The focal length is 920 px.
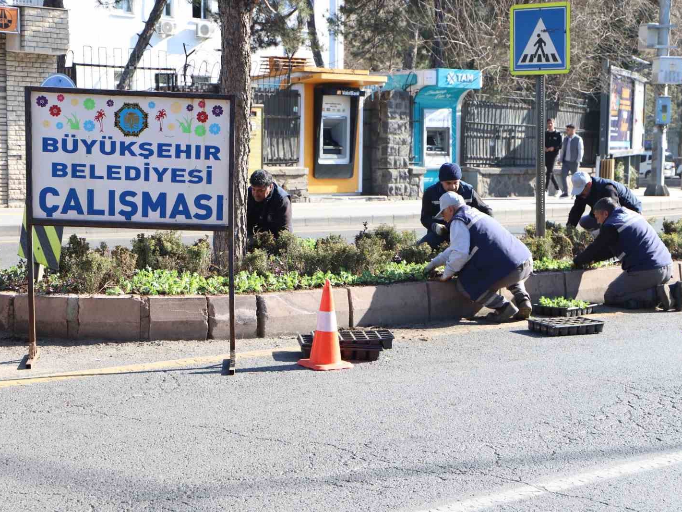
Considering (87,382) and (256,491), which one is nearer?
(256,491)

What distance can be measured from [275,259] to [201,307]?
53.2 inches

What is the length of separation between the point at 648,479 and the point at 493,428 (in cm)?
99

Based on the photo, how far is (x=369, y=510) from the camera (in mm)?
4014

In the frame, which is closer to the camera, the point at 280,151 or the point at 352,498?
the point at 352,498

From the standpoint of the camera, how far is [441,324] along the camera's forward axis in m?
8.07

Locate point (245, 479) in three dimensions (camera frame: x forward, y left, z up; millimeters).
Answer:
(4351, 452, -1053)

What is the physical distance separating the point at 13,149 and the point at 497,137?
13590 millimetres

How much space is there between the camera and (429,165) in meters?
24.9

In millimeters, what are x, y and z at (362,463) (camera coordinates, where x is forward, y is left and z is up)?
(4600, -105, -1034)

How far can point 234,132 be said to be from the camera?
6.43m

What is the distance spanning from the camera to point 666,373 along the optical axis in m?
6.40

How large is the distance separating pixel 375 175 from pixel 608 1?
1158cm

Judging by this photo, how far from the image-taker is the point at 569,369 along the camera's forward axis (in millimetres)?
6523

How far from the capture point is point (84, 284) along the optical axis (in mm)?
7117

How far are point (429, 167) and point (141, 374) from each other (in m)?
19.2

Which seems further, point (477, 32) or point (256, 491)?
point (477, 32)

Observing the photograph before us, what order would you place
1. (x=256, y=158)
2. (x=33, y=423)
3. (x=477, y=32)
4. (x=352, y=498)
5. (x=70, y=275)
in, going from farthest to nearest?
(x=477, y=32), (x=256, y=158), (x=70, y=275), (x=33, y=423), (x=352, y=498)

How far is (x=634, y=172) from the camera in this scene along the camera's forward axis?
105 ft

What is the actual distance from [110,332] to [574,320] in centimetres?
387

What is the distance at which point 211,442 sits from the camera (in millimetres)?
4855

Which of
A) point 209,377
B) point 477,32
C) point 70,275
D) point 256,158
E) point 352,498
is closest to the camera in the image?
point 352,498

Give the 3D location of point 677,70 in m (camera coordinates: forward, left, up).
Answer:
(24.35, -8.95, 4.93)
